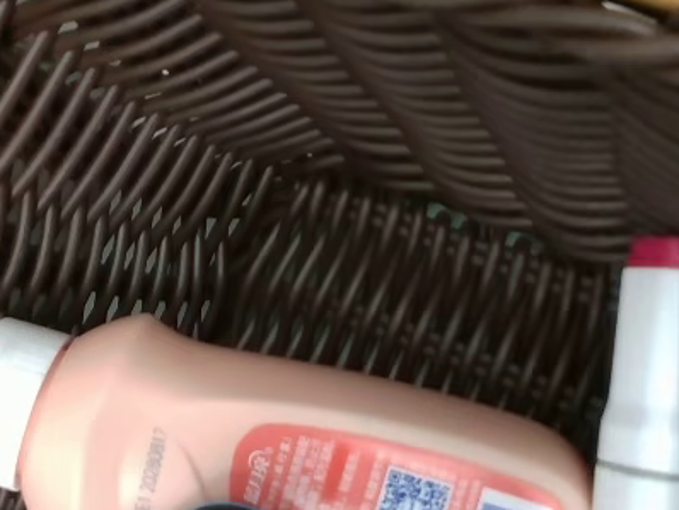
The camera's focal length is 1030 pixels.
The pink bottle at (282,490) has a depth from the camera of 17.0 centimetres.
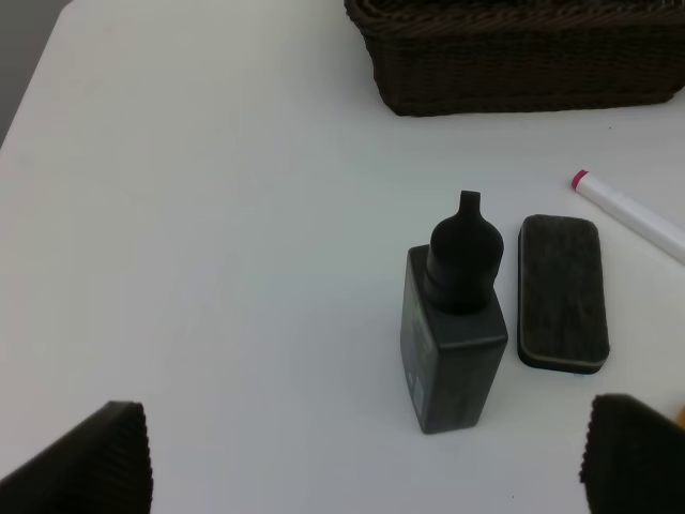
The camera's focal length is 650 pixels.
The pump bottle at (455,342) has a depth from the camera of 29.5 centimetres.
